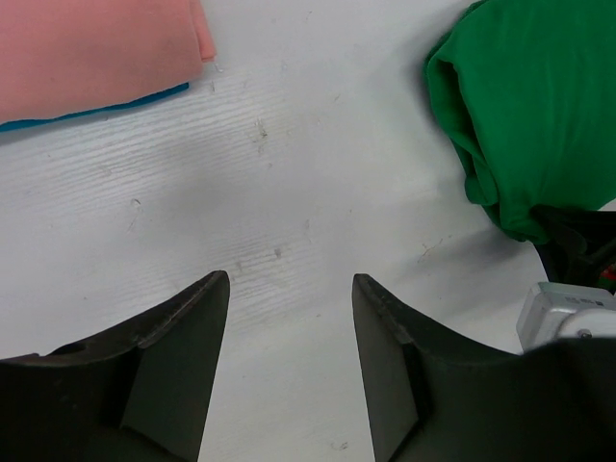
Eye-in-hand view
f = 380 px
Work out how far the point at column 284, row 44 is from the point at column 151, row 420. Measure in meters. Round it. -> 0.25m
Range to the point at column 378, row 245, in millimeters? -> 306mm
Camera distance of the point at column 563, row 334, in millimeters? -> 191mm
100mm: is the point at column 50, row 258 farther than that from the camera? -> Yes
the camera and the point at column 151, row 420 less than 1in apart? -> No
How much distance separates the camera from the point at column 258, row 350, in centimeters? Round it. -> 29cm
